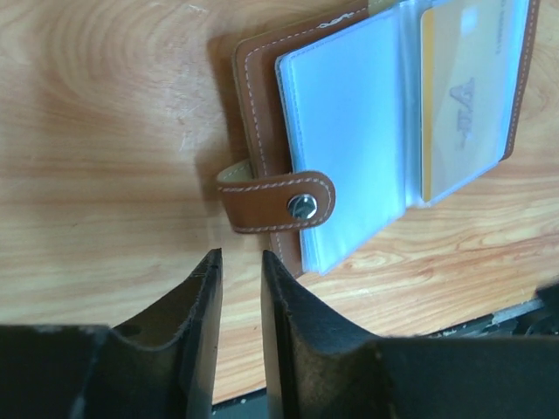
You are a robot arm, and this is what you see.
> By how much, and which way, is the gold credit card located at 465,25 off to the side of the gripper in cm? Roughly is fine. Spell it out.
Right nine centimetres.
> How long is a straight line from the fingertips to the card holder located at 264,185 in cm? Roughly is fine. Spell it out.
Four centimetres.
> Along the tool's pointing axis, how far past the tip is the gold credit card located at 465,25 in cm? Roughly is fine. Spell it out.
Seven centimetres.
